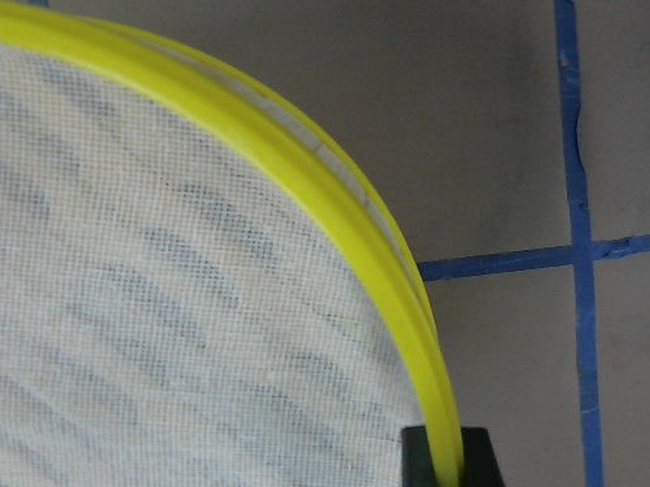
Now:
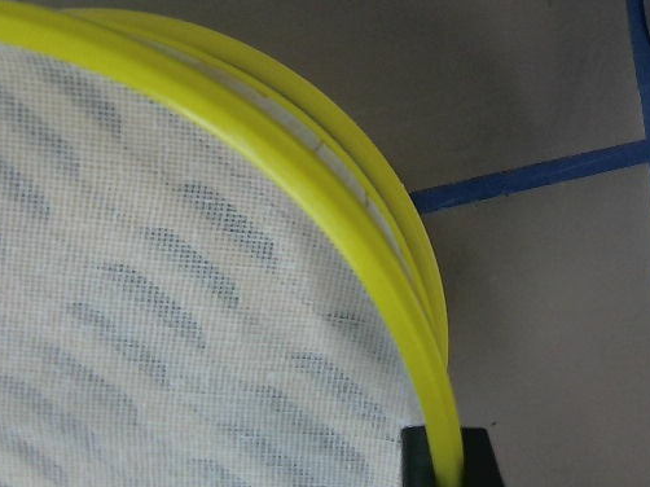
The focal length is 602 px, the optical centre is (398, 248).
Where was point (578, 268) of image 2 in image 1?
[504, 348]
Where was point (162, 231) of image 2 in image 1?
moved
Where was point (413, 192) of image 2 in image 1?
hidden
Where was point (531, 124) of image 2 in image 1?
[473, 223]
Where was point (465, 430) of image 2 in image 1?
on the gripper
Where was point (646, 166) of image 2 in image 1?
[571, 267]
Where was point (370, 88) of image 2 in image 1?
hidden
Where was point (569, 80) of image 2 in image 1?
[508, 190]
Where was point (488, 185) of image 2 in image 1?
[432, 270]
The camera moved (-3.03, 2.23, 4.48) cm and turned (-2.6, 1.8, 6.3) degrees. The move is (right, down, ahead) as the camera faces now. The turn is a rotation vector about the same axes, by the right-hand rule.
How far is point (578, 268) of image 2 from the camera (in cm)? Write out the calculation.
In image 1: (504, 348)
Lens distortion: small
With the camera's turn undone = (504, 348) rotated by (2.6, -1.8, -6.3) degrees = (493, 309)
Disparity in x = 493 − 578 = -85 px
Pixels from centre = 493 − 398 = 95 px
Depth = (focal length × move right − pixels from centre × move ahead) ÷ disparity = (602 × (-3.03) − 95 × 4.48) ÷ (-85) = (-1824.06 − 425.6) ÷ (-85) = -2249.66 ÷ (-85) = 26.5 cm
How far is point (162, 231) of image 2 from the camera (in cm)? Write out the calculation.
In image 1: it moved, so can't triangulate
Estimated depth ≈ 14.6 cm
